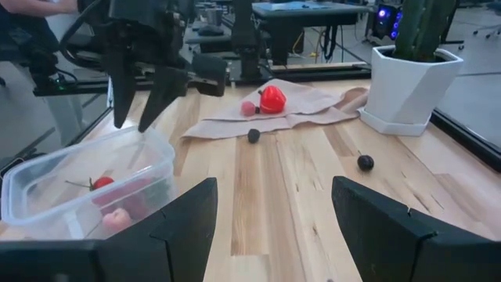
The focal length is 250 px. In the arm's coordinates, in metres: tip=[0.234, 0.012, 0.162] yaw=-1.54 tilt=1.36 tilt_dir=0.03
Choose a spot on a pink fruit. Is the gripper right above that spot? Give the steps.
Pink fruit: at (117, 222)
Where the gripper would land: below the image
Error right in the image: about -0.167 m
Error up in the image: about 0.118 m
Image right, in the arm's axes = (cos(yaw), sin(yaw)) = (cos(-1.54), sin(-1.54)) = (0.031, -1.000)
Image up, in the arm's axes = (-sin(yaw), cos(yaw)) = (1.000, 0.031)
Move = error right * image right + error up * image up = -0.167 * (0.031, -1.000) + 0.118 * (1.000, 0.031) = (0.113, 0.171) m
New position = tip + move = (0.234, 0.012) + (0.113, 0.171) = (0.347, 0.183) m
Distance to move = sqrt(0.113^2 + 0.171^2) = 0.205 m
Lined up (within 0.02 m)? 0.205 >= 0.02, so no
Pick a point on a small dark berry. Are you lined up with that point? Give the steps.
Small dark berry: at (365, 161)
Where the gripper would land: below the image
Error right in the image: about 0.170 m
Error up in the image: about 0.236 m
Image right, in the arm's axes = (cos(yaw), sin(yaw)) = (cos(-1.54), sin(-1.54)) = (0.031, -1.000)
Image up, in the arm's axes = (-sin(yaw), cos(yaw)) = (1.000, 0.031)
Move = error right * image right + error up * image up = 0.170 * (0.031, -1.000) + 0.236 * (1.000, 0.031) = (0.241, -0.163) m
New position = tip + move = (0.234, 0.012) + (0.241, -0.163) = (0.475, -0.151) m
Distance to move = sqrt(0.241^2 + (-0.163)^2) = 0.291 m
Lined up (within 0.02 m)? 0.291 >= 0.02, so no
